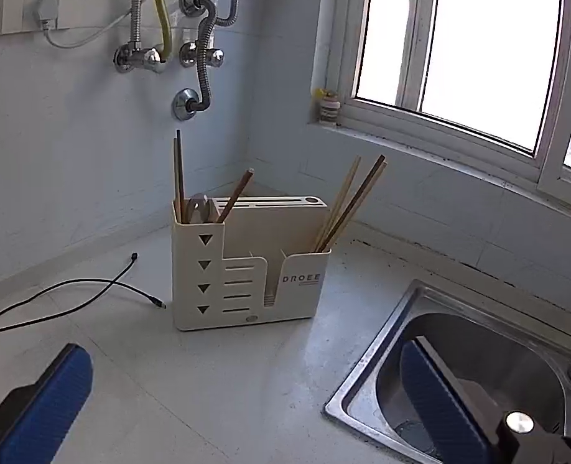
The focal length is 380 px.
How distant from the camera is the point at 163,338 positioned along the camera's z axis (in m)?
0.492

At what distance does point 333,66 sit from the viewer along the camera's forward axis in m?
0.803

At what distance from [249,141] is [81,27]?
20.57 inches

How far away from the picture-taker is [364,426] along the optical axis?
0.402 metres

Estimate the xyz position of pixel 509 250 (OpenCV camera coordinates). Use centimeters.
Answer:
(44.7, 3.4, 66.5)

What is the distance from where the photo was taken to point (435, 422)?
3.39 inches

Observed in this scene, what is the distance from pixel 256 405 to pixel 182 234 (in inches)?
8.70

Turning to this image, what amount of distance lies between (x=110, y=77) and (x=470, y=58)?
0.712 m

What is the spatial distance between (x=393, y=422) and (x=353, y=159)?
53.0cm

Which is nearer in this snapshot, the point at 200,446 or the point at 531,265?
the point at 200,446

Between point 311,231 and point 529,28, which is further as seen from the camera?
point 529,28

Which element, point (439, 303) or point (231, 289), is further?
point (439, 303)

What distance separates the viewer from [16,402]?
0.222 feet

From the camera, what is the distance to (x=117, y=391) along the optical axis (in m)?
0.396

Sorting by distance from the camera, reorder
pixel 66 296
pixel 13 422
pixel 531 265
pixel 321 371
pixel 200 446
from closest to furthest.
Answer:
pixel 13 422 → pixel 200 446 → pixel 321 371 → pixel 66 296 → pixel 531 265

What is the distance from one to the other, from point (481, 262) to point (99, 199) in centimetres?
73.9

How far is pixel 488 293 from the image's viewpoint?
699 millimetres

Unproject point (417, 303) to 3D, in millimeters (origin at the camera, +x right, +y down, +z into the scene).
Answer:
(240, 127, 653)

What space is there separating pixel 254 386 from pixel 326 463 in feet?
0.440

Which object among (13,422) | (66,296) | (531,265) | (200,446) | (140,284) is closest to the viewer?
(13,422)

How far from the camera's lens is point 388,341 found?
553 millimetres

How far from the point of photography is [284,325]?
55.5cm

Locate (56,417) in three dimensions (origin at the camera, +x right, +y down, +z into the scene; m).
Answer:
(-0.058, 0.048, 0.077)
